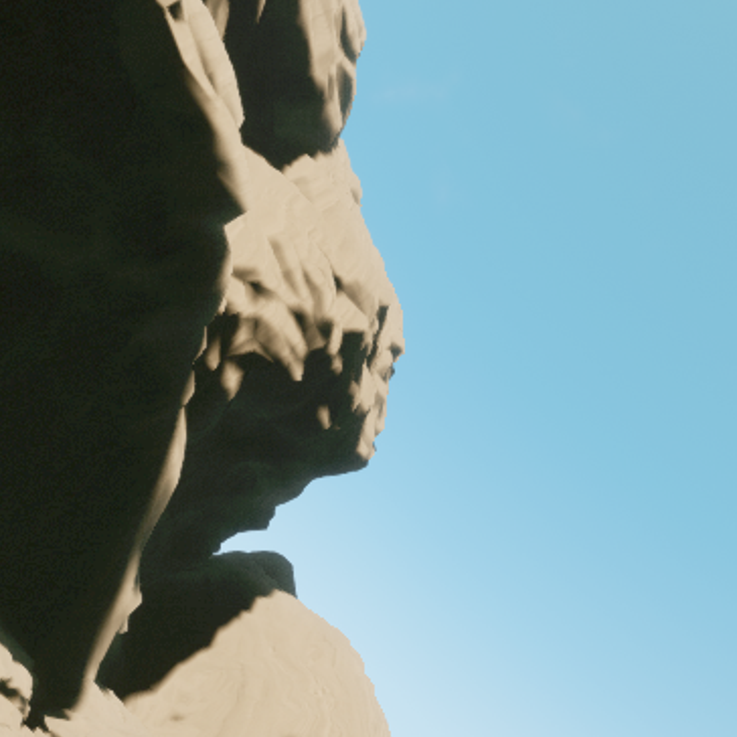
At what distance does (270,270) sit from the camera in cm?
3311

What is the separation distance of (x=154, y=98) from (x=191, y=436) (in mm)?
17503

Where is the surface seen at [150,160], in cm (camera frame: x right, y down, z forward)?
(-710, -694, 2144)

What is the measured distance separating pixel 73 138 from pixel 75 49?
2.48 metres

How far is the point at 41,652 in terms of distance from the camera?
80.0 ft

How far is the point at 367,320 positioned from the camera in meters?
43.6

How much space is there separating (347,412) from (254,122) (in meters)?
20.7

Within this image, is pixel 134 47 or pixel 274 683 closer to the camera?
pixel 134 47

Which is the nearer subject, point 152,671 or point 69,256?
point 69,256

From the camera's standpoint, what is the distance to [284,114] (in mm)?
45851

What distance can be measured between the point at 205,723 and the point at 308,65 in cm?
3860

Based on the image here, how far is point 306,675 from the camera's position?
37.2m

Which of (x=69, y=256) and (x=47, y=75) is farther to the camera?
(x=69, y=256)

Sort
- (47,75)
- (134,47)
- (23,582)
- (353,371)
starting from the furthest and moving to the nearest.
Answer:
(353,371) → (23,582) → (134,47) → (47,75)

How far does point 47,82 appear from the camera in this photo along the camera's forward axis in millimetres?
17330

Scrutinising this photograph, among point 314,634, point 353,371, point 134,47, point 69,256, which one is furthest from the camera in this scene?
point 353,371

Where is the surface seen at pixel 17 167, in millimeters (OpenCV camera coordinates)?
(-9789, -5770, 18680)

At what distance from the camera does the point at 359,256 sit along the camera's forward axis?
43.4 m

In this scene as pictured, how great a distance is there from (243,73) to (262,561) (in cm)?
3726

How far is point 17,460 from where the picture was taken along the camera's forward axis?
22.8 metres

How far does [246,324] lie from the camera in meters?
31.7

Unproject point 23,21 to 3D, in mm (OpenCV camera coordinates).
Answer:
(-8420, -8589, 15940)

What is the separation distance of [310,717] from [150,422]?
17843 mm
